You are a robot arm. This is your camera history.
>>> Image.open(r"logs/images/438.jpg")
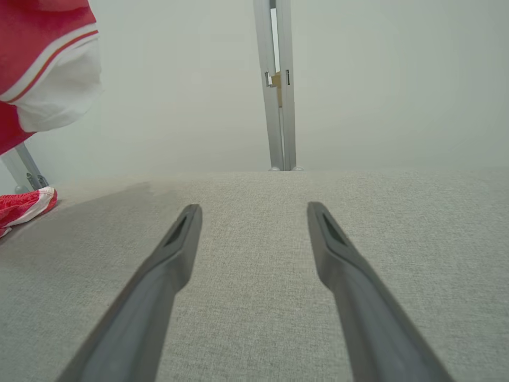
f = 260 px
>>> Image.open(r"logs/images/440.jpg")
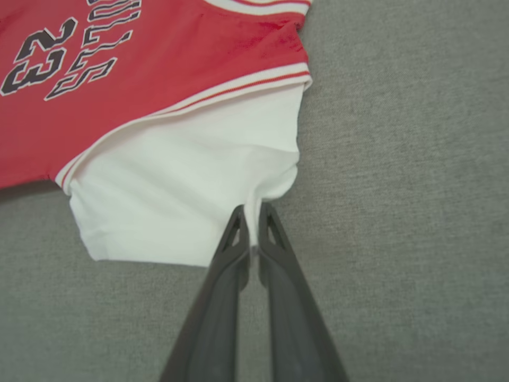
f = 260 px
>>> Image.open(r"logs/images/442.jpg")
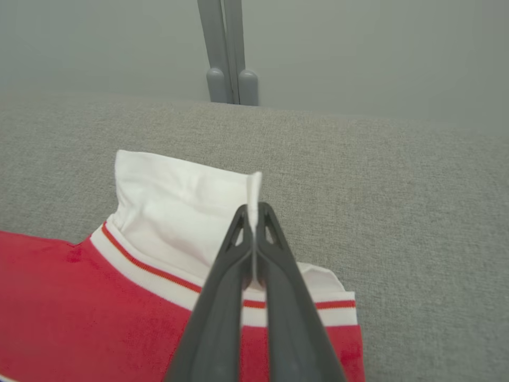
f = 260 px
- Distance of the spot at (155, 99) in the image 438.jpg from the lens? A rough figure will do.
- about 76 centimetres
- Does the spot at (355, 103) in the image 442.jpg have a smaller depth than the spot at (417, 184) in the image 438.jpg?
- no
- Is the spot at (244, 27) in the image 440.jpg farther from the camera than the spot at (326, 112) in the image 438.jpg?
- no
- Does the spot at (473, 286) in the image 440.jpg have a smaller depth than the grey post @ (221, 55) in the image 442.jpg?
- yes
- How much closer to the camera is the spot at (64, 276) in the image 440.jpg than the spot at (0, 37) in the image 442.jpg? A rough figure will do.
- 39 centimetres
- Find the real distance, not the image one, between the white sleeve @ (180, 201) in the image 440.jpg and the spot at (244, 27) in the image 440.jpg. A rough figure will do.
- about 13 centimetres
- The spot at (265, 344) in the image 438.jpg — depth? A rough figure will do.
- about 20 centimetres
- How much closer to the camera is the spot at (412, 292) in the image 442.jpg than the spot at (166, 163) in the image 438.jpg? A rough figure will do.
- 71 centimetres
